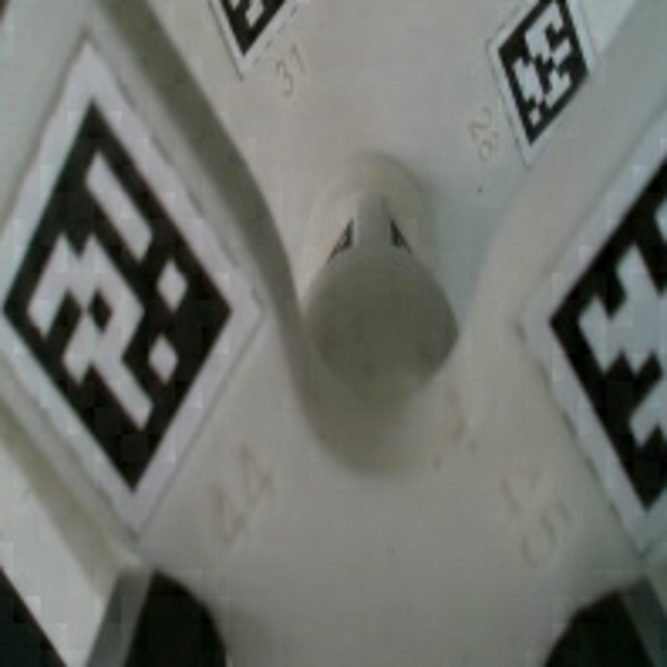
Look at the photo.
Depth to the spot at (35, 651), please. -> 0.214 meters
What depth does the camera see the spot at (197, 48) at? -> 0.150 meters
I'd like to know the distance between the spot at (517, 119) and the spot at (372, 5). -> 0.045 meters
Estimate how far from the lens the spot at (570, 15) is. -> 0.146 meters
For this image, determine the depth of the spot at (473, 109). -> 0.152 meters
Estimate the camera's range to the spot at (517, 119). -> 0.152 meters
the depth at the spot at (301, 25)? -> 0.149 meters
